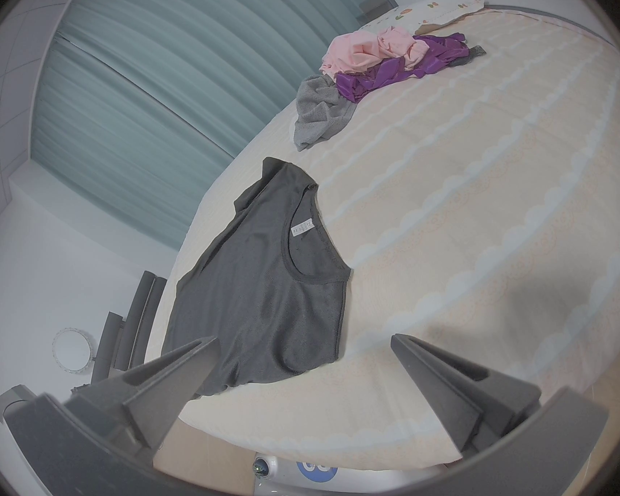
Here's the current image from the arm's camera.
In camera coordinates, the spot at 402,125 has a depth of 23.3 centimetres.
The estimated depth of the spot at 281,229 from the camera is 30.2 centimetres.
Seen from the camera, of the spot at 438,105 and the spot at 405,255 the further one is the spot at 438,105.
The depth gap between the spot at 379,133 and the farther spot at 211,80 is 74.5 centimetres.
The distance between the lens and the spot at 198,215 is 110.8 centimetres.
